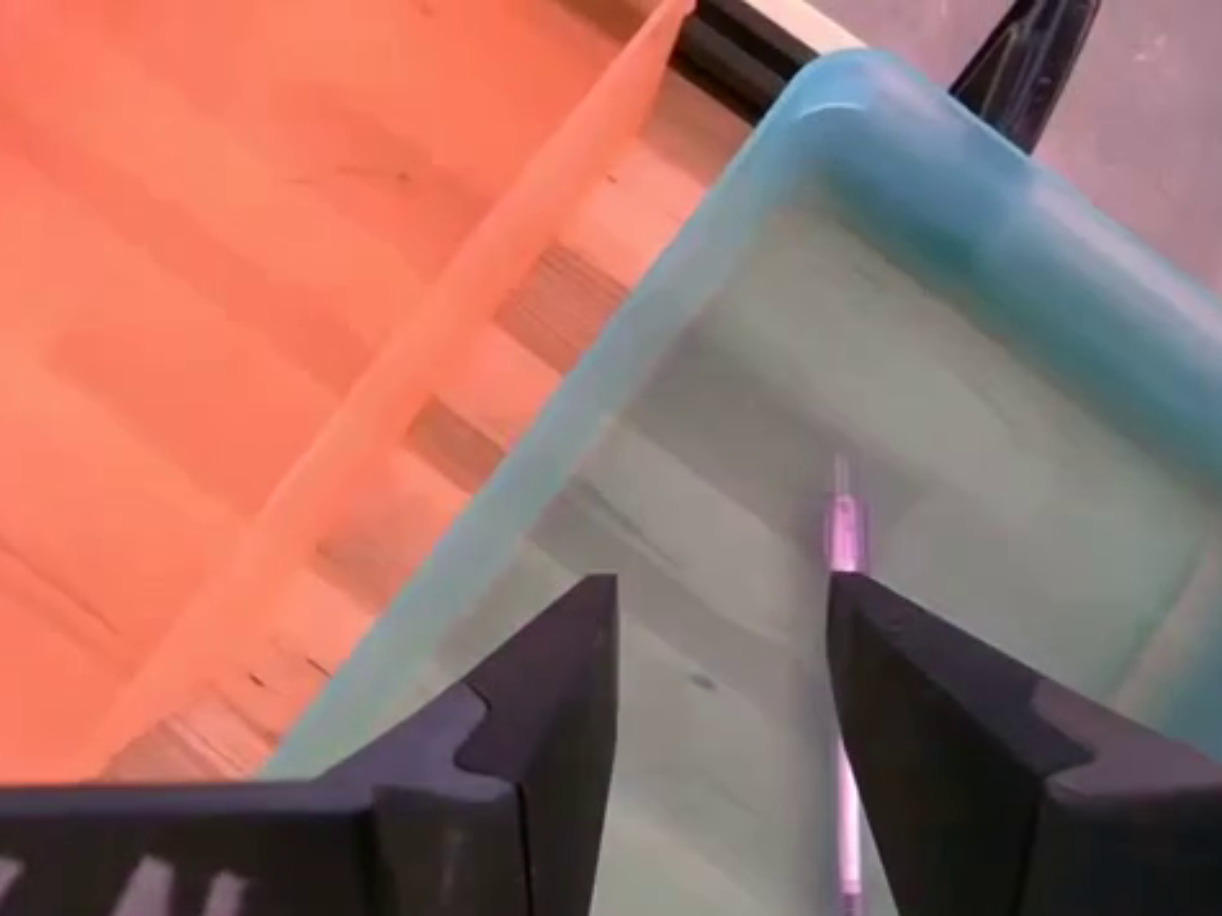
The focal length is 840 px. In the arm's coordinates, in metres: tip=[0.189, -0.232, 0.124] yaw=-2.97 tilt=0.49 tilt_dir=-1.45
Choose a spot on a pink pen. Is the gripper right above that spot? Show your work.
Pink pen: pixel (847, 515)
Spot straight below the gripper: (681, 590)
Gap right in the image ≈ 0.048 m
Gap up in the image ≈ 0.021 m
Image right, in the arm's axes = (cos(yaw), sin(yaw)) = (cos(-2.97), sin(-2.97)) = (-0.985, -0.171)
Image up, in the arm's axes = (-sin(yaw), cos(yaw)) = (0.171, -0.985)
Move = gap right · image right + gap up · image up = 0.048 · (-0.985, -0.171) + 0.021 · (0.171, -0.985) = (-0.044, -0.029) m
Target = tip + move = (0.189, -0.232) + (-0.044, -0.029) = (0.145, -0.261) m
Distance to move = √((-0.044)² + (-0.029)²) = 0.053 m
Lined up (within 0.02 m)? 0.053 ≥ 0.02, so no
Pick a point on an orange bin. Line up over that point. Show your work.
Orange bin: pixel (189, 214)
Spot straight below the gripper: (681, 590)
Gap right in the image ≈ -0.147 m
Gap up in the image ≈ 0.110 m
Image right, in the arm's axes = (cos(yaw), sin(yaw)) = (cos(-2.97), sin(-2.97)) = (-0.985, -0.171)
Image up, in the arm's axes = (-sin(yaw), cos(yaw)) = (0.171, -0.985)
Move = gap right · image right + gap up · image up = -0.147 · (-0.985, -0.171) + 0.110 · (0.171, -0.985) = (0.164, -0.083) m
Target = tip + move = (0.189, -0.232) + (0.164, -0.083) = (0.353, -0.315) m
Distance to move = √(0.164² + (-0.083)²) = 0.184 m
Already lined up (within 0.02 m)? 0.184 ≥ 0.02, so no
